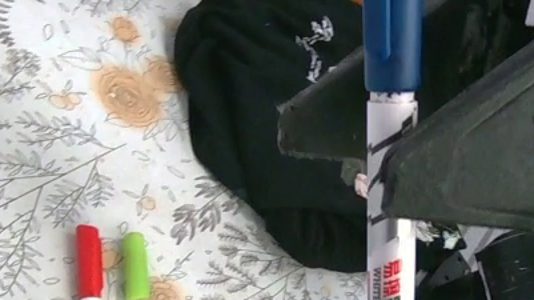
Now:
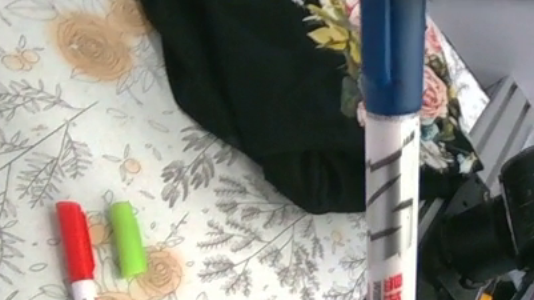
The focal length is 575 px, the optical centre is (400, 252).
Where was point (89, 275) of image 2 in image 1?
[97, 293]
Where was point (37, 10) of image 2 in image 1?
[86, 61]
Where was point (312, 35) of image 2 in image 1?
hidden
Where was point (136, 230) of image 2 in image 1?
[145, 259]
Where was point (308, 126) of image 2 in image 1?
[311, 186]
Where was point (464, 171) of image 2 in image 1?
[448, 247]
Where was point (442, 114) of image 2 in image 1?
hidden
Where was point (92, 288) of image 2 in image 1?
out of view
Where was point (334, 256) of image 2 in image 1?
out of view
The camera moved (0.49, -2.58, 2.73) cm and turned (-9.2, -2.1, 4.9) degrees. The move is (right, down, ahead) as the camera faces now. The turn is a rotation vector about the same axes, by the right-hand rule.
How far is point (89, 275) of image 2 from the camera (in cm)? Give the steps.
Same point in image 1: (97, 293)
Lens distortion: small
With the camera's turn undone = (97, 293) rotated by (9.2, 2.1, -4.9) degrees = (125, 225)
Shift in y = 225 - 275 = -50 px
Pixels from centre = 225 - 252 = -27 px
Depth = (focal length * move down - pixels from centre * move ahead) / shift = (575 * (-2.58) - (-27) * 2.73) / (-50) = (-1483.5 - (-73.71)) / (-50) = -1409.79 / (-50) = 28.2 cm
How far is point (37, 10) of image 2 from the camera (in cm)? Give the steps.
Same point in image 1: (86, 61)
Lens distortion: small
With the camera's turn undone = (86, 61) rotated by (9.2, 2.1, -4.9) degrees = (74, -14)
Shift in x = 74 - 37 = 37 px
Pixels from centre = 74 - 400 = -326 px
Depth = (focal length * move right - pixels from centre * move ahead) / shift = (575 * 0.49 - (-326) * 2.73) / 37 = (281.75 - (-889.98)) / 37 = 1171.73 / 37 = 31.7 cm
